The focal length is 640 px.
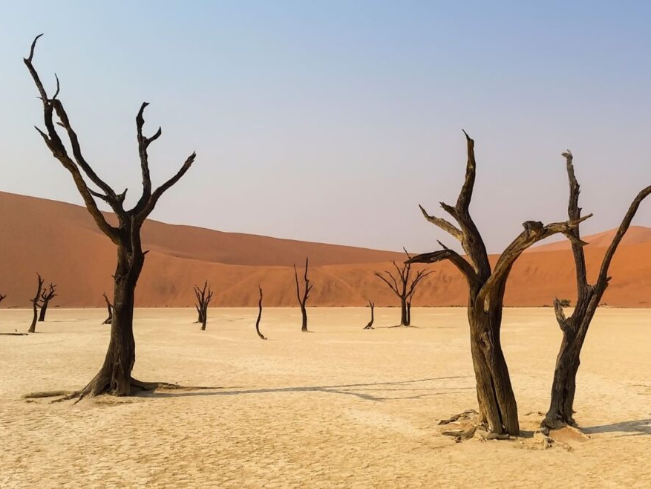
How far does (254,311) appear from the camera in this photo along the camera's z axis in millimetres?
60074

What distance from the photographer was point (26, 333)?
2840cm

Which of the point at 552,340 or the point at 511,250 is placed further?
the point at 552,340

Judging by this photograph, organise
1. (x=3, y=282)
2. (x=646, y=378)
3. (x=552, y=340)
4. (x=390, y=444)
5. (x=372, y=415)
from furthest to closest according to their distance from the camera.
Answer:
1. (x=3, y=282)
2. (x=552, y=340)
3. (x=646, y=378)
4. (x=372, y=415)
5. (x=390, y=444)

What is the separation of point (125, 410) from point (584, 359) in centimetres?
1284

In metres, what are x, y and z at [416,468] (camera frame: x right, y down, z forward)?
(1.00, 2.48, 7.08)

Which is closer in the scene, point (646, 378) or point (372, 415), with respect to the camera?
point (372, 415)

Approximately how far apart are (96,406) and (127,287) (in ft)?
7.58

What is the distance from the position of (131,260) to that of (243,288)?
67.0 m

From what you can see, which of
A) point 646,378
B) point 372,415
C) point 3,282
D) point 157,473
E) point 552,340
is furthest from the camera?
point 3,282

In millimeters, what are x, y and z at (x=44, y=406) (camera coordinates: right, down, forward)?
(-4770, 2758, 10906)

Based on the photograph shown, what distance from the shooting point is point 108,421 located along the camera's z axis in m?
9.79

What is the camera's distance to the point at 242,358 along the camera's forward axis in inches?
733

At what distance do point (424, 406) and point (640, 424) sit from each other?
334 cm

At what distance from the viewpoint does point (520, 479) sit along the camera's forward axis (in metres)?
6.60

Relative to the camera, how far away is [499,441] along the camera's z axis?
26.8 feet

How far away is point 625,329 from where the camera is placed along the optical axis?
30035 mm

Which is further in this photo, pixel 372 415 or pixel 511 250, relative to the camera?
pixel 372 415

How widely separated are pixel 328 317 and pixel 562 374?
3775cm

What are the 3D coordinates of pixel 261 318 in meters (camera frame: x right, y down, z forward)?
(-4.49, 5.20, 45.00)

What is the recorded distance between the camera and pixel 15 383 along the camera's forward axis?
13.7 meters

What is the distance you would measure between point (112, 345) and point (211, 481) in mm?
6121

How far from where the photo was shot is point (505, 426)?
8.34 metres
